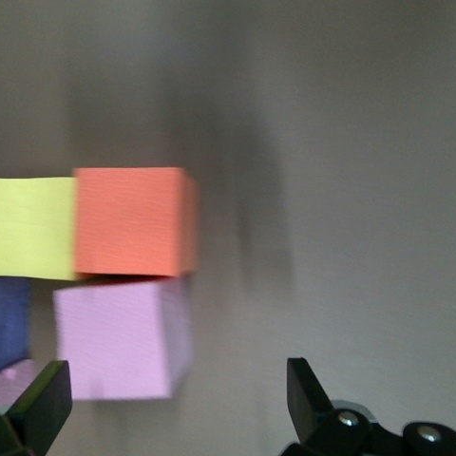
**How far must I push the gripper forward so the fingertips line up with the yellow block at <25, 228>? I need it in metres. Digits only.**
0.057

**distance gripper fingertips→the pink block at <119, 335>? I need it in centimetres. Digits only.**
4.3

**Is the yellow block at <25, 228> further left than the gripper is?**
Yes

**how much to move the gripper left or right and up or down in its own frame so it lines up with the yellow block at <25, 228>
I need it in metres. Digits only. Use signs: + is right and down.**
[-0.093, -0.054]

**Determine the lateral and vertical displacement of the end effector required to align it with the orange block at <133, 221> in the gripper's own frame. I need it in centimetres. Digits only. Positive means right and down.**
[-2.7, -5.9]

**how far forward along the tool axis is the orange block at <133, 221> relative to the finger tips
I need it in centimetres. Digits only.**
4.6

